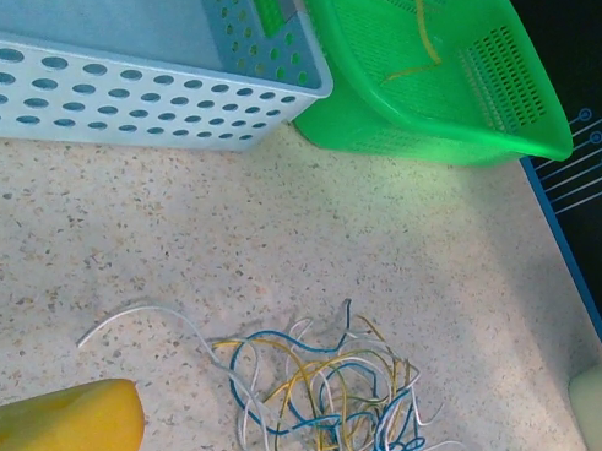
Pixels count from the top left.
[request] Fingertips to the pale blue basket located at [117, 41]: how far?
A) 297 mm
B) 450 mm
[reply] A
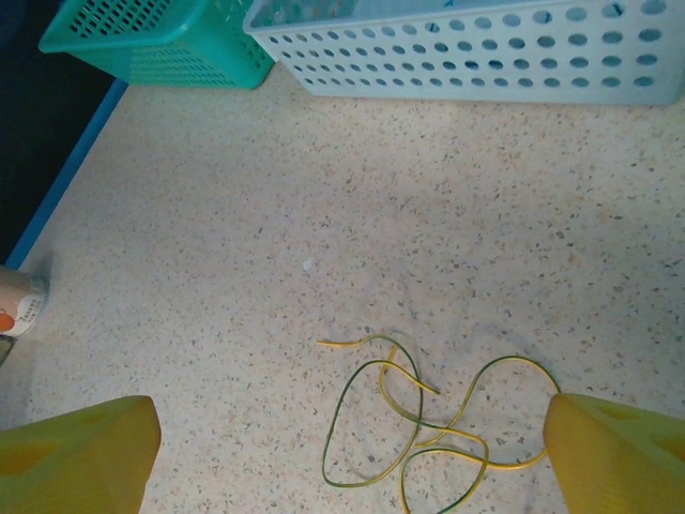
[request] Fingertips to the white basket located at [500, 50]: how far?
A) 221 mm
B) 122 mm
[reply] A
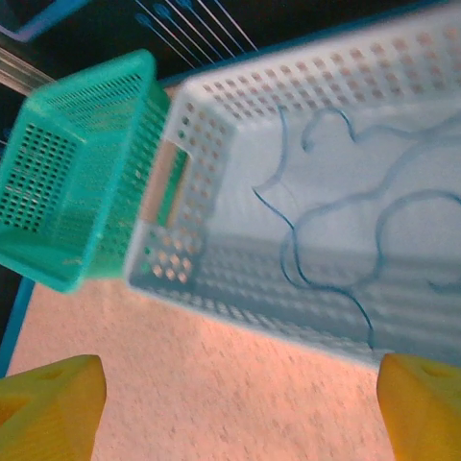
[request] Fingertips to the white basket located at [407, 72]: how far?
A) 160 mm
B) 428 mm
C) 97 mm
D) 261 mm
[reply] D
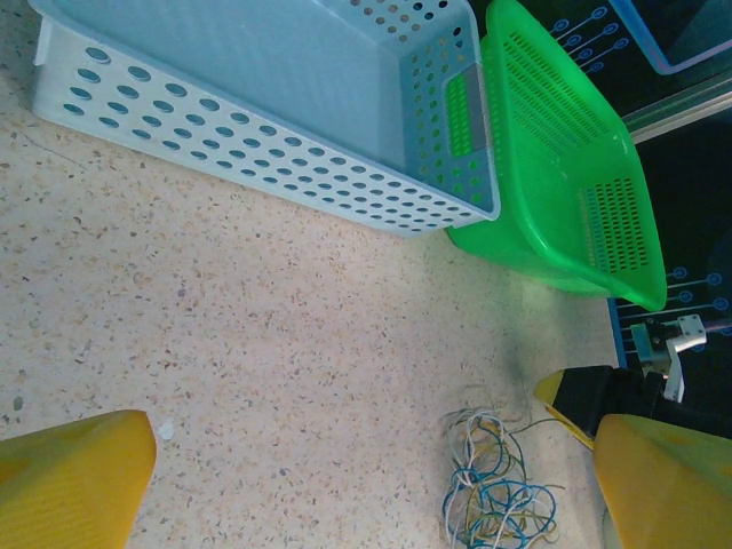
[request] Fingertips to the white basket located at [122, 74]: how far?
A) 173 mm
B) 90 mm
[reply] A
